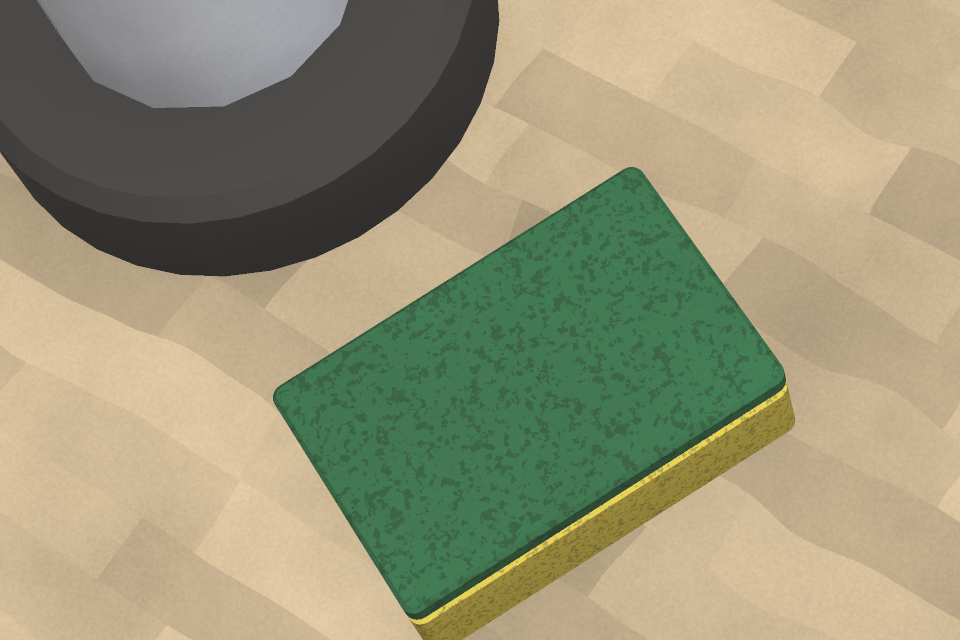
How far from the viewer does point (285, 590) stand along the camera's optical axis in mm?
612

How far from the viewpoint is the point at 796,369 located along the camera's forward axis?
0.611m

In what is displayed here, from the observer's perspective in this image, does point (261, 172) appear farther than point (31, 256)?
No

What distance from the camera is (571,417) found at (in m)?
0.585

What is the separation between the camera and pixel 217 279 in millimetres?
642

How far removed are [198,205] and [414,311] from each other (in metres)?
0.050

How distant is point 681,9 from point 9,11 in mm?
142

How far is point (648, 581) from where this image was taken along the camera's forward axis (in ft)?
1.966

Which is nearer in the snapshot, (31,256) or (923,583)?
(923,583)

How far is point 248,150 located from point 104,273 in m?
0.054

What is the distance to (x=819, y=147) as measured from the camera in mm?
629

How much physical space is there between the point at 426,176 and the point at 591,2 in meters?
0.055

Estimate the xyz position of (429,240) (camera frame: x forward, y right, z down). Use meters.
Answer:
(0.637, -0.011, -0.017)

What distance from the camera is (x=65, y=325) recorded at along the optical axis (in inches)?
25.37

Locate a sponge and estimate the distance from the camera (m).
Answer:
(537,407), 0.587 m

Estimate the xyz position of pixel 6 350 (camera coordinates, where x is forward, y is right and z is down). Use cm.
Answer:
(64.4, -10.1, 0.6)

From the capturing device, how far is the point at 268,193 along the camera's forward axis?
2.002 ft

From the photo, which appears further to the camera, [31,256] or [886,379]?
[31,256]
